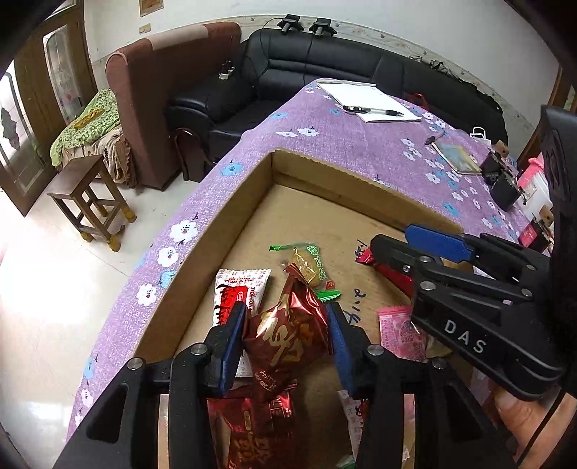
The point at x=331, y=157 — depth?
Looking through the camera, the point at x=331, y=157 is about 23.9 centimeters away.
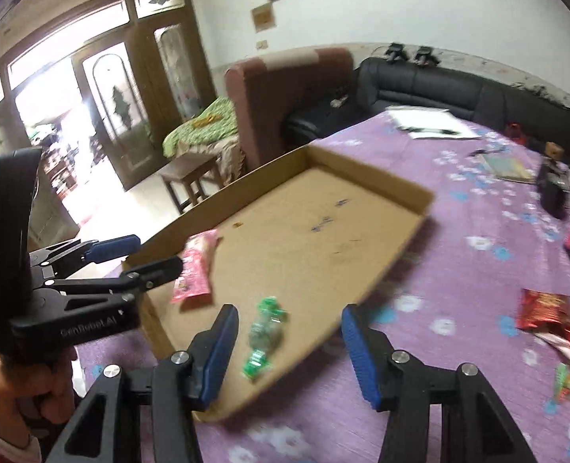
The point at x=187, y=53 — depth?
Looking through the camera, the point at x=187, y=53 is about 230.6 centimeters away.
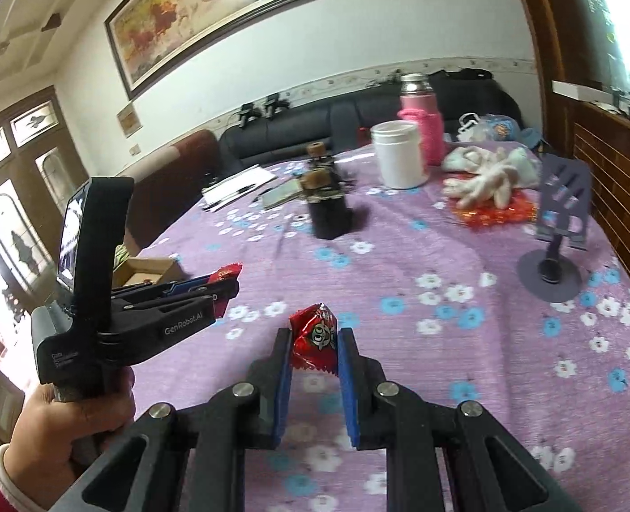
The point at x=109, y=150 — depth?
Looking through the camera, the point at x=109, y=150 is about 224.2 centimeters away.
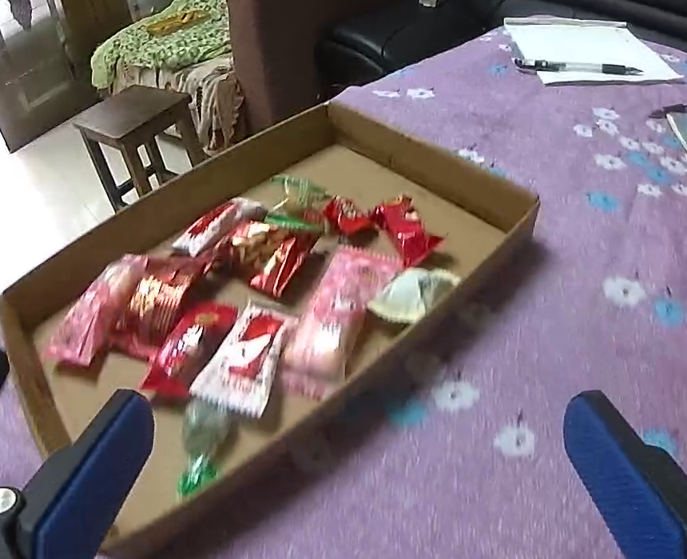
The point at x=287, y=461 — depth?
Looking through the camera, the point at x=287, y=461 is about 22.2 centimeters away.
